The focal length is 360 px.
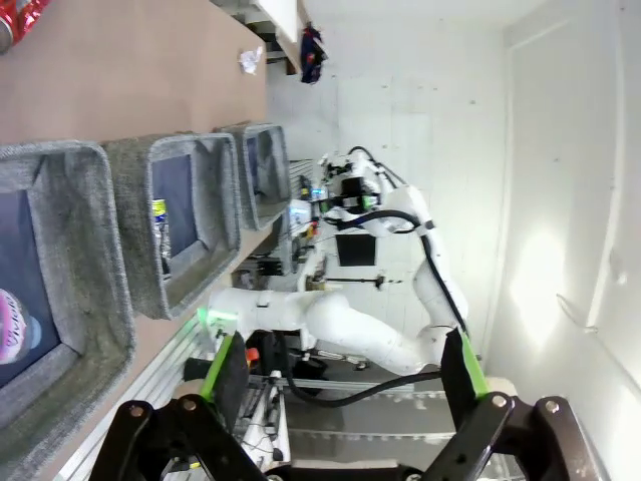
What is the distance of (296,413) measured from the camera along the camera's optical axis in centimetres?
349.4

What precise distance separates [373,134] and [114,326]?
338.6 cm

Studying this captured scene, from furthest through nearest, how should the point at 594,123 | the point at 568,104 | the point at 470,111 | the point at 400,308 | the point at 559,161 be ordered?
the point at 400,308
the point at 470,111
the point at 559,161
the point at 568,104
the point at 594,123

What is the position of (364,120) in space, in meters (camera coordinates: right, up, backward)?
(0.428, 1.170, -3.404)

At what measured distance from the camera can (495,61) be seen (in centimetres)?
299.5

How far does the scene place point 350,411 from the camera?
3.48m

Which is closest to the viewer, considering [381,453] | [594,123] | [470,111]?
[594,123]

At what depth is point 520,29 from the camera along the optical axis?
2.60 metres

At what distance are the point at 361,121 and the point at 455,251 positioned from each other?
64.97 inches

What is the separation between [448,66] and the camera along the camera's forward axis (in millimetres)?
3100

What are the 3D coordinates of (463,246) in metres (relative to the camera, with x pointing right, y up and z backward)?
(1.505, -0.054, -3.619)

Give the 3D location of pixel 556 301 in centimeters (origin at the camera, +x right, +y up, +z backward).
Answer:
(179.6, -45.6, -234.0)

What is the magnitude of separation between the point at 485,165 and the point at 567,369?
2.10 meters

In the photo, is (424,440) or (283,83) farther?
(283,83)

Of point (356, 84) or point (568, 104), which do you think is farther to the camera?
point (356, 84)

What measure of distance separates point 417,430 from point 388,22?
12.951ft

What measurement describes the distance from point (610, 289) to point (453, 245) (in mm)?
2004

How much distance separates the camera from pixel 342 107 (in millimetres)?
3394

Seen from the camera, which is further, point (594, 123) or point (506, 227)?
point (506, 227)

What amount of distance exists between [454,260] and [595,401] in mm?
2209

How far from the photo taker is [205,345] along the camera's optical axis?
96.0 cm

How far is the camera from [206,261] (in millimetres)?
631

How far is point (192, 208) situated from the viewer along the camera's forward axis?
61.2 centimetres
